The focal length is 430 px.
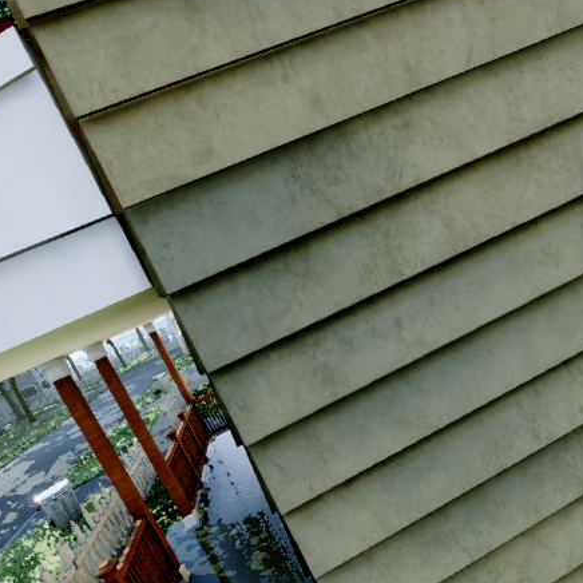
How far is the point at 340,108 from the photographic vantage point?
1294 mm

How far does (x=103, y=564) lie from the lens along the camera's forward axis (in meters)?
3.49

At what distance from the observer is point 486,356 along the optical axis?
1362mm

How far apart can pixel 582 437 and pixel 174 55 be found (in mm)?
1792

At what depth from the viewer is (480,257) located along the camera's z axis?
136cm

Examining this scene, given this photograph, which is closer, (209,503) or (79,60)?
(79,60)

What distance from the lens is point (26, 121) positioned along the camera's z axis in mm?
1229

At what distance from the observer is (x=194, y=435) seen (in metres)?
7.88

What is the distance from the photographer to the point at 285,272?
1.29 metres

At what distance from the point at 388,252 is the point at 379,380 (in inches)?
16.0

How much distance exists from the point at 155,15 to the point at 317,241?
0.73 metres

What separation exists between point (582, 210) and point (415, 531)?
1.23 meters

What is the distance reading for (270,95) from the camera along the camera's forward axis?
4.20 feet

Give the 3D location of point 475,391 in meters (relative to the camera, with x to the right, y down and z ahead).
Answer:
(0.62, 0.34, 1.35)

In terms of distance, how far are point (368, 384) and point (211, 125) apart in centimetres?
89

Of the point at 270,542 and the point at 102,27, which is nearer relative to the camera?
the point at 102,27

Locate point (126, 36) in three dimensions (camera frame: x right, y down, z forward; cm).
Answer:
(-42, -66, 124)

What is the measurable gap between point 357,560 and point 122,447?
14.3 meters

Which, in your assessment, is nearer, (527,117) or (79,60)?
(79,60)

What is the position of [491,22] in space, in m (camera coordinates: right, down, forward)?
(0.63, -0.83, 1.35)

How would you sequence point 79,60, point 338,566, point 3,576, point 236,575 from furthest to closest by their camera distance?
point 3,576
point 236,575
point 338,566
point 79,60

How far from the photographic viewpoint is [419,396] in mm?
1336

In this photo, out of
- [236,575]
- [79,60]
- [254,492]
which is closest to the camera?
[79,60]
